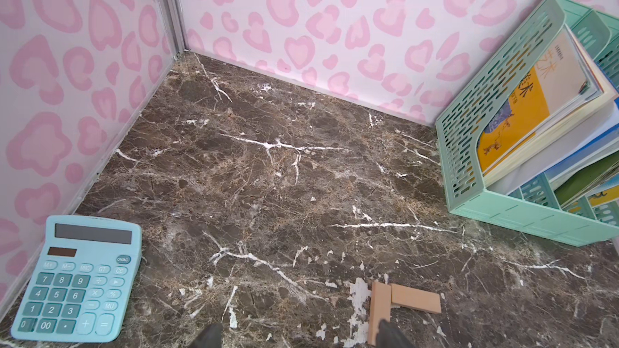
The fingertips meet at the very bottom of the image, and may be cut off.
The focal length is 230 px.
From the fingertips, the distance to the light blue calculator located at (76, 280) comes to 35.4 cm.
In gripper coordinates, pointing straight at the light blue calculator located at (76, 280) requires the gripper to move down.
